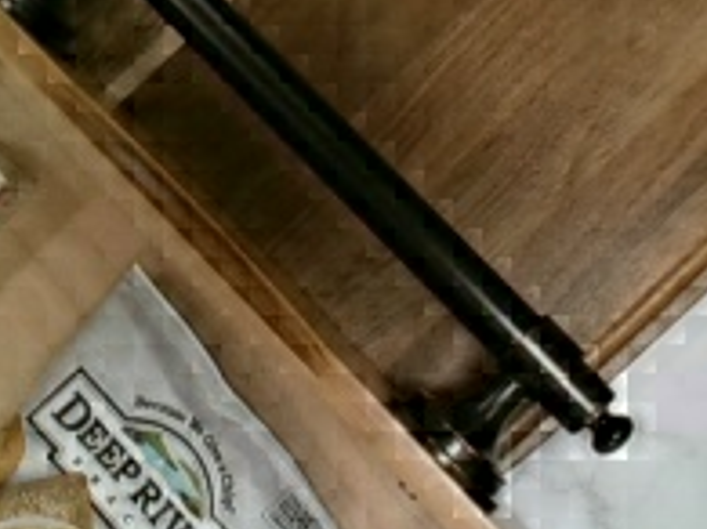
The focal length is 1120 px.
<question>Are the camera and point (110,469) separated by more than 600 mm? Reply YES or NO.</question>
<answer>NO</answer>
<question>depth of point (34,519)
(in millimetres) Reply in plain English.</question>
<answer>From the lens, point (34,519) is about 415 mm away.</answer>
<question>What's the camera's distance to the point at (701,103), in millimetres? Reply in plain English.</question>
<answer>The range from the camera to the point at (701,103) is 446 mm.</answer>
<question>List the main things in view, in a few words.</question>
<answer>Black bar handle, brown wooden panel, printed snack bag, white marbled surface</answer>
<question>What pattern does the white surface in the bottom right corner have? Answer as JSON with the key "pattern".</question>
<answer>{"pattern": "grey marble veining"}</answer>
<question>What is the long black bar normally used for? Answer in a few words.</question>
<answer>Pulling a drawer or door open</answer>
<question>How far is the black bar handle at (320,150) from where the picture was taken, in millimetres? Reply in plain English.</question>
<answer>The black bar handle at (320,150) appears at a camera distance of 390 mm.</answer>
